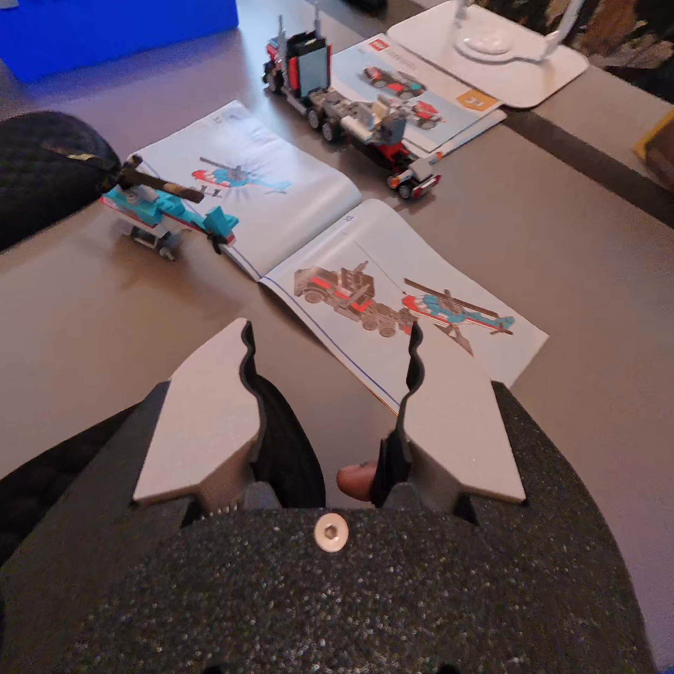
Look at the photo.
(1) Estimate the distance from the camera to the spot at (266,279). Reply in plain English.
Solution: Approximately 0.219 m.
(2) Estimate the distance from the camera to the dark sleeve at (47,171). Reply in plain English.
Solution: Approximately 0.239 m.
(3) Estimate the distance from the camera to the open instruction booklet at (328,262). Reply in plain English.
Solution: Approximately 0.225 m.
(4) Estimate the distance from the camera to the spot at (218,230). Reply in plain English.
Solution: Approximately 0.180 m.
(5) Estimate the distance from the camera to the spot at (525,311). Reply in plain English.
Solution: Approximately 0.222 m.
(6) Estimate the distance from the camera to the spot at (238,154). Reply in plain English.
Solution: Approximately 0.281 m.
